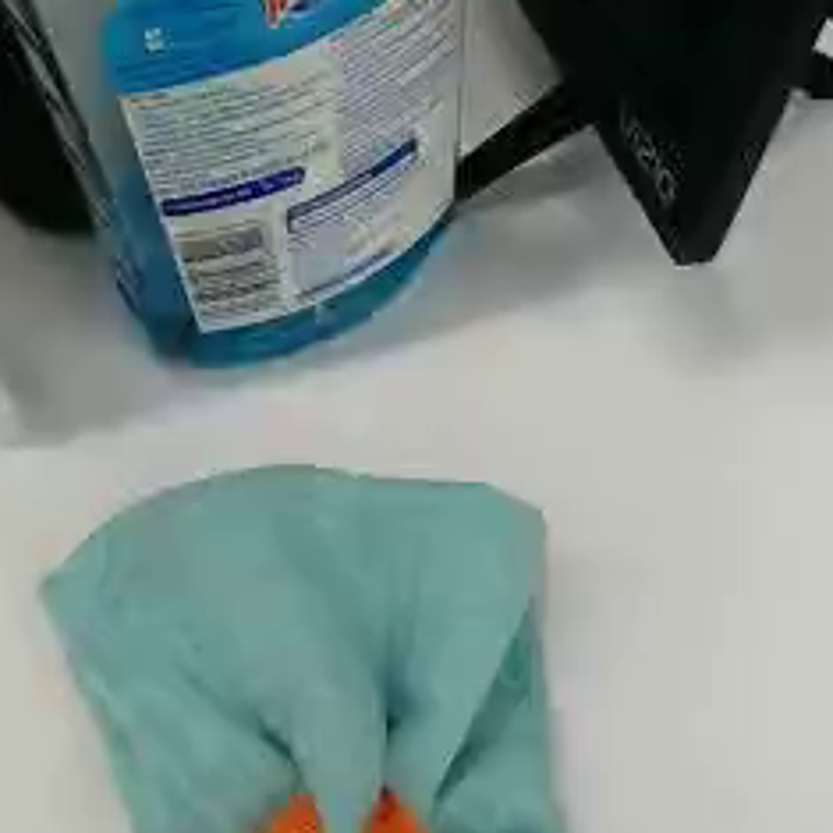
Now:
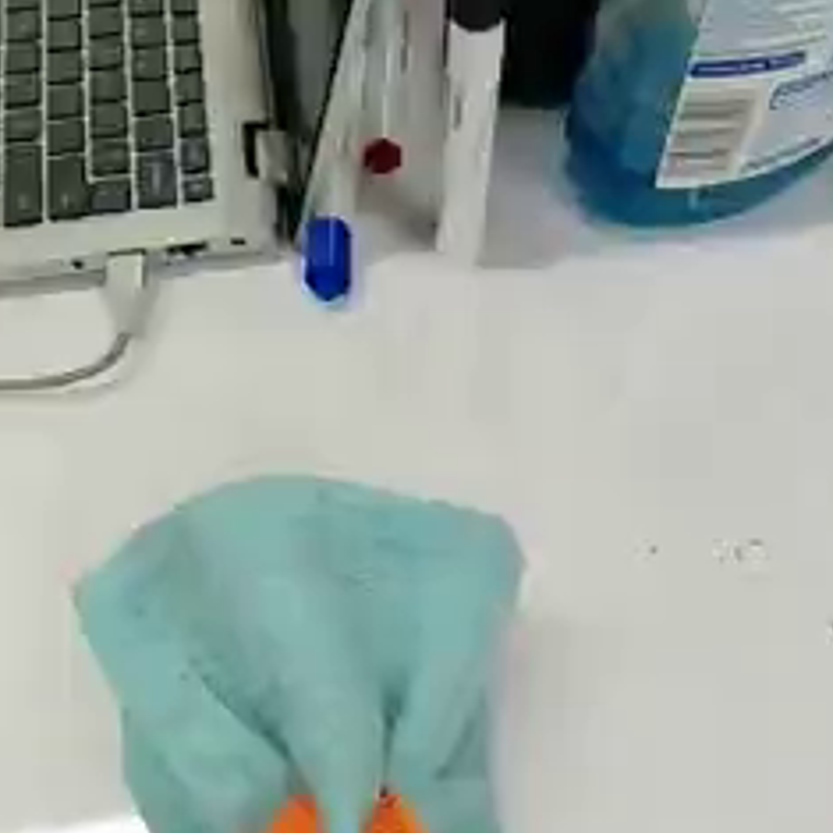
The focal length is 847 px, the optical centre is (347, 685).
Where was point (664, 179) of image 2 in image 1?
[206, 322]
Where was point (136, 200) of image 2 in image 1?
out of view
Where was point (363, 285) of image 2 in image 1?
out of view
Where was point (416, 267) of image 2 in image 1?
out of view
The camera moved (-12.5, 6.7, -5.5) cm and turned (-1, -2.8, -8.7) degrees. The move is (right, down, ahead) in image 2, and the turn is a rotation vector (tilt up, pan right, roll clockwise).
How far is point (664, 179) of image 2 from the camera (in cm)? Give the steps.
Same point in image 1: (206, 322)
Lens distortion: small
With the camera's turn undone = (206, 322) rotated by (1, 2.8, 8.7) degrees = (305, 292)
Parallax in x = 305 − 664 = -359 px
Pixels from centre = 305 − 347 = -42 px
Depth = (focal length × move right − pixels from centre × move ahead) ÷ parallax = (847 × (-12.5) − (-42) × (-5.5)) ÷ (-359) = (-10587.5 − 231) ÷ (-359) = -10818.5 ÷ (-359) = 30.1 cm
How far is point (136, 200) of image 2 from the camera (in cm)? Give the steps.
Same point in image 1: out of view, so can't triangulate
Estimated depth ≈ 32.8 cm
